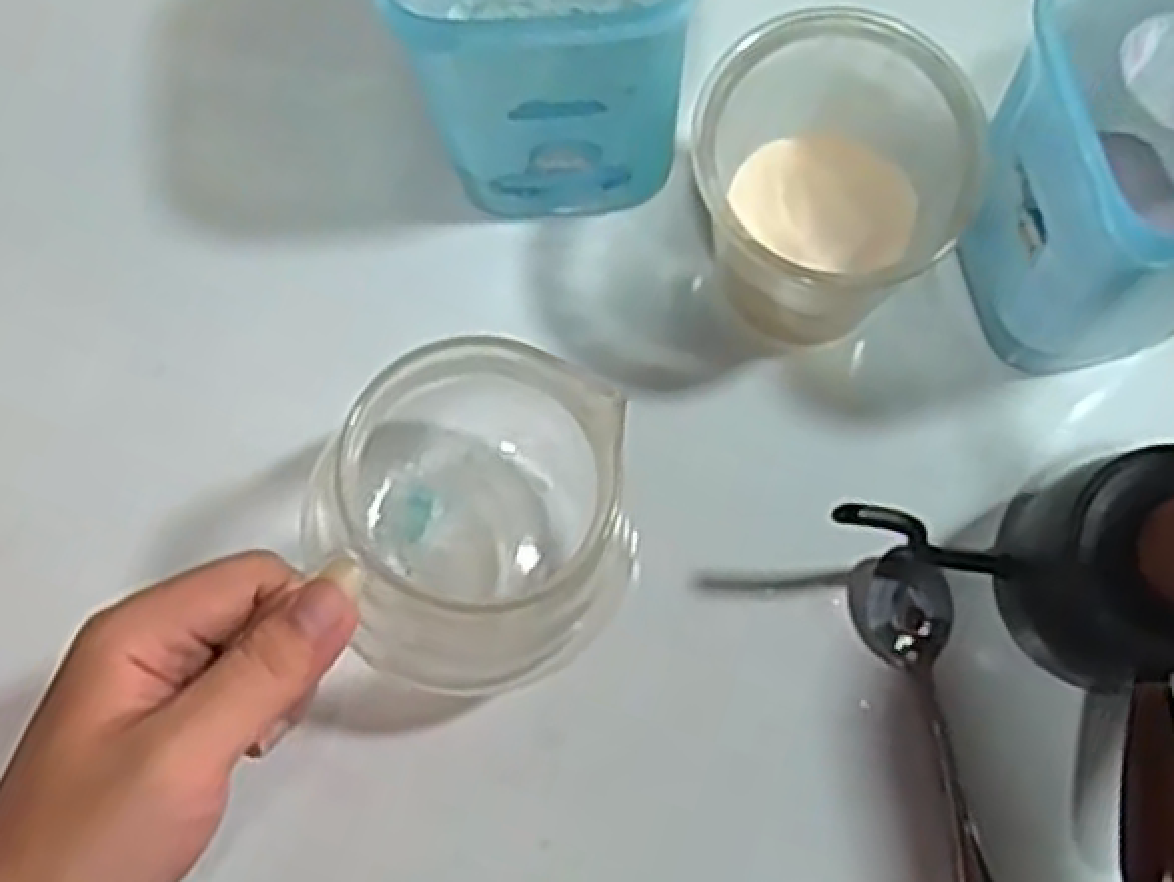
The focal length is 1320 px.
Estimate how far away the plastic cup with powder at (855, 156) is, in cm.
45.5
